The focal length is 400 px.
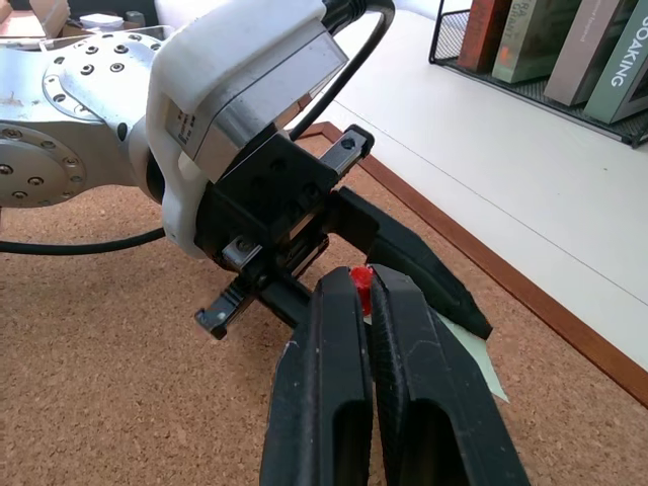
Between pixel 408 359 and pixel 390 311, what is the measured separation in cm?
1.2

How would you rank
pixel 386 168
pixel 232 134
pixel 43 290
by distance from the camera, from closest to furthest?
pixel 232 134
pixel 43 290
pixel 386 168

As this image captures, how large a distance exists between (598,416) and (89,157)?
25.4 cm

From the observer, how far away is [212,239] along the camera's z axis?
0.503 ft

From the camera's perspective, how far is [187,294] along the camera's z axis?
0.221 meters

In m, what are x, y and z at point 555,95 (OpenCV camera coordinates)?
(0.308, -0.192, 0.513)

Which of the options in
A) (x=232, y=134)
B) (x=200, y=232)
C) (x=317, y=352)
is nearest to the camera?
(x=317, y=352)

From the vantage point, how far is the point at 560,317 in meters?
0.217

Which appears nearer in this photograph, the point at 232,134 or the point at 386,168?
the point at 232,134

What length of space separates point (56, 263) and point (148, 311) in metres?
0.075

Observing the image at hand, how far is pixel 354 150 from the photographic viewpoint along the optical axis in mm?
165

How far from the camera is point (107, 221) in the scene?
269mm

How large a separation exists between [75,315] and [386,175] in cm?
23.6

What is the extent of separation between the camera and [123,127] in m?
0.159

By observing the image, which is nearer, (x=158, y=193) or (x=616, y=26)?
(x=158, y=193)

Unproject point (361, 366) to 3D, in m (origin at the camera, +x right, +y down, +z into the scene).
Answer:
(0.007, 0.020, 0.064)

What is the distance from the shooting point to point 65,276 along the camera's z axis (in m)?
0.228

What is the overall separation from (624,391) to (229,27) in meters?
0.226

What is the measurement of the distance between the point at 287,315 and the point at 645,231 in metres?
0.325

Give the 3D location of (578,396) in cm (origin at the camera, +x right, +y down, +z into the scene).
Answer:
(12.1, 7.2, 18.4)

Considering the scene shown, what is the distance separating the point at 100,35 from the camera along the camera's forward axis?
17.7 cm

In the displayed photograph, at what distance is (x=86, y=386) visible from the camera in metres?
0.178

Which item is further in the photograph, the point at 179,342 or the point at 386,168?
the point at 386,168
